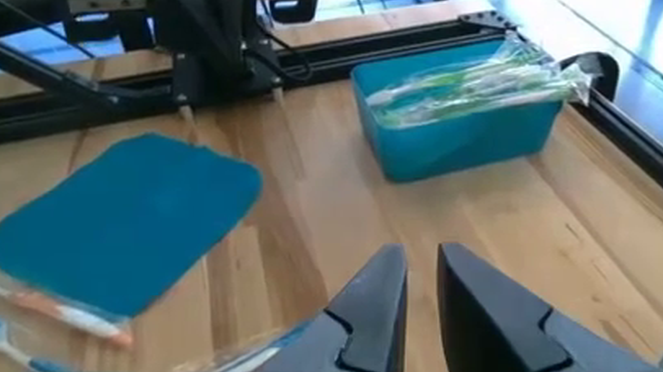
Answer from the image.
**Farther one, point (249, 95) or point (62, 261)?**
point (249, 95)

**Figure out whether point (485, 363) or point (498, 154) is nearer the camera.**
point (485, 363)

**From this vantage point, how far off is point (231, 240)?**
0.463 metres

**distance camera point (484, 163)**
0.504 metres

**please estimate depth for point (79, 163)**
0.565 metres

